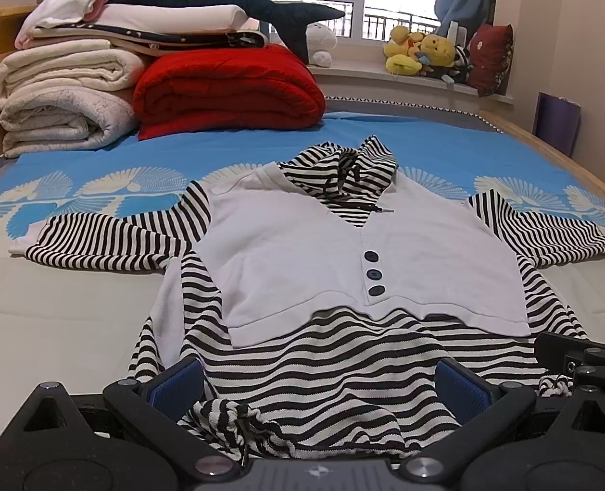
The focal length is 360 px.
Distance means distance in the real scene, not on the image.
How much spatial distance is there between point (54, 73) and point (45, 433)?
1256 mm

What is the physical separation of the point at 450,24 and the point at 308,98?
1.31 m

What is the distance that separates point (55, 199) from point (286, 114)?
0.68 m

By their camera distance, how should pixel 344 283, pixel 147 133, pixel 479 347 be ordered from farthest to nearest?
pixel 147 133 > pixel 344 283 > pixel 479 347

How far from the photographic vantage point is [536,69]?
1301mm

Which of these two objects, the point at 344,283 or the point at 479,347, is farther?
the point at 344,283

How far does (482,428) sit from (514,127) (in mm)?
1545

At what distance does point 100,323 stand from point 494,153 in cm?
110.3

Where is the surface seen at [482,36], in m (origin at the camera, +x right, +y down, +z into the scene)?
(0.841, -1.039, 1.361)

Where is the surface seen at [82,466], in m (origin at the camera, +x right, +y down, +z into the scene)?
(-0.044, 0.041, 0.050)

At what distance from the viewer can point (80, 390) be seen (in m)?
0.29

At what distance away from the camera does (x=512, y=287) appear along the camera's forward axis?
1.444 feet

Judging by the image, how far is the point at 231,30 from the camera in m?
0.95

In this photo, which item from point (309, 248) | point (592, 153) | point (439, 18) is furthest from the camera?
point (439, 18)

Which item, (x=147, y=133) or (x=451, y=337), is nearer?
(x=451, y=337)

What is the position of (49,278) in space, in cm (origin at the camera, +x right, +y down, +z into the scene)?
(-38.2, 4.1, 44.1)

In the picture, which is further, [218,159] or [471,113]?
[471,113]

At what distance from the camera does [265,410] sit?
28.2cm

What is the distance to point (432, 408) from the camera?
0.27 m

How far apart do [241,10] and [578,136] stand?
145.9 cm

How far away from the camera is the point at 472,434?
6.4 centimetres

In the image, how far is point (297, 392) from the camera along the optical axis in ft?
0.98

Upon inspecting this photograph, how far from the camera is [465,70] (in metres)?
1.47
